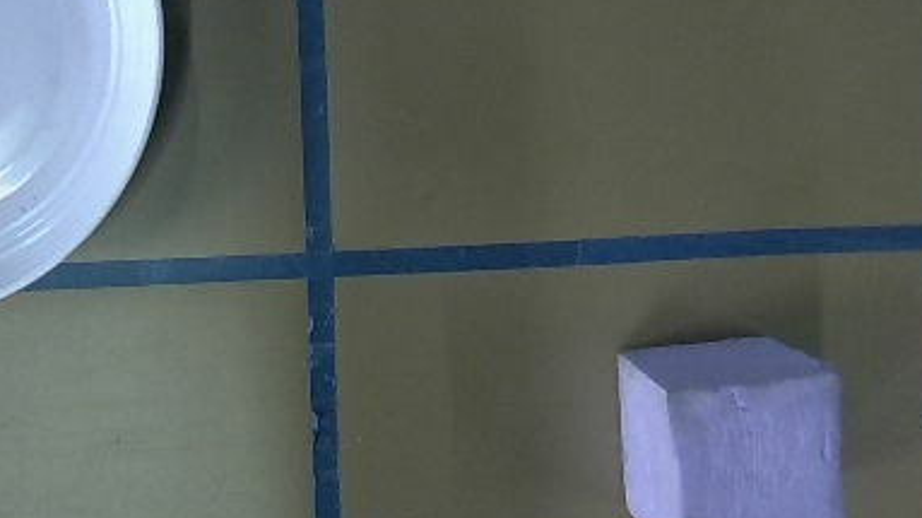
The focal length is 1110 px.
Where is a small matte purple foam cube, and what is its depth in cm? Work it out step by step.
Pixel: (728, 422)
Edges: (625, 456), (839, 444)
Span in the image = √((839 - 625)² + (456 - 444)²) = 214 px
Physical span ≈ 7.4 cm
Depth = focal length × physical span / span in the image = 1110 × 7.4 / 214 = 38.4 cm
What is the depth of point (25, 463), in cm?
42.2
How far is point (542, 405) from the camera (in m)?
0.42
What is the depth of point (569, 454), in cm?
42.7
